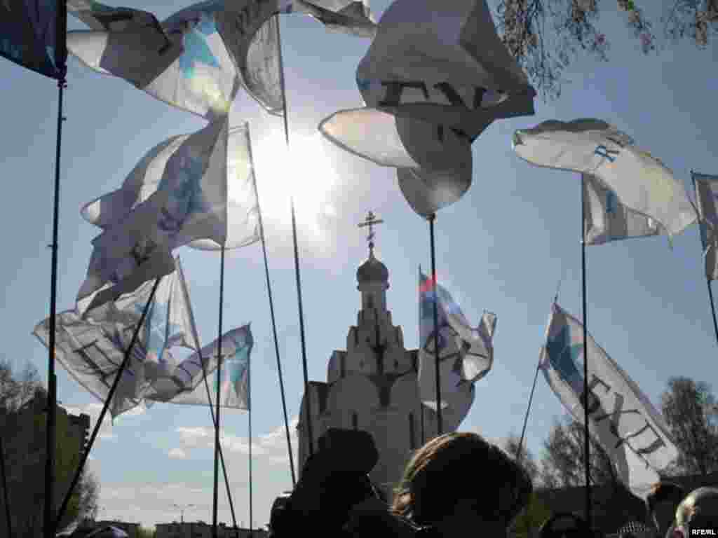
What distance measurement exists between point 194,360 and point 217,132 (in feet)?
25.9

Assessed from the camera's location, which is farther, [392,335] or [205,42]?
[392,335]

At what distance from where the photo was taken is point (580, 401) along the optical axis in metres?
11.5

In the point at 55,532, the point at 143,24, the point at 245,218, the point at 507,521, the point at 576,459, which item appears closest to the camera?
the point at 507,521

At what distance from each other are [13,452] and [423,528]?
1608 inches

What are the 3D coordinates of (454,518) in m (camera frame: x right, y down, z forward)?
(0.23, 0.61, 2.09)

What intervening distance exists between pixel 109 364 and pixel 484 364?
626 centimetres

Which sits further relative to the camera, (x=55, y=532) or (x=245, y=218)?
(x=245, y=218)

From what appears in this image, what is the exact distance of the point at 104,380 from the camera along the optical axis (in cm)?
1402

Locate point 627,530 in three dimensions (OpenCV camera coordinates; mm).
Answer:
(2198, 2147, 7051)

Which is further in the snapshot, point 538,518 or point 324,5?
point 538,518

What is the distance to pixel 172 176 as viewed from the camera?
812cm

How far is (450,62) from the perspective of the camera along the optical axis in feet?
21.8

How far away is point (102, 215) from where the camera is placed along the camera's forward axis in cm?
1055

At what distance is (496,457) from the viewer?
2145 millimetres

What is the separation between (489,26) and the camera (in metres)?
6.74

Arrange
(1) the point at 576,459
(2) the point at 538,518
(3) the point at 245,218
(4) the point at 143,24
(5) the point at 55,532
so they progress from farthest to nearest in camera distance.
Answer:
(1) the point at 576,459, (2) the point at 538,518, (3) the point at 245,218, (4) the point at 143,24, (5) the point at 55,532

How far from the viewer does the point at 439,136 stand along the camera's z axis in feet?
22.1

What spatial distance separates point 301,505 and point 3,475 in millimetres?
7773

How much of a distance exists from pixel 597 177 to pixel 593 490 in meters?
42.7

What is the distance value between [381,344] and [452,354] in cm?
3638

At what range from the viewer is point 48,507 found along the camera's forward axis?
552cm

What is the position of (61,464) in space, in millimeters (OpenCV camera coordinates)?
(-15051, 9875, 43500)
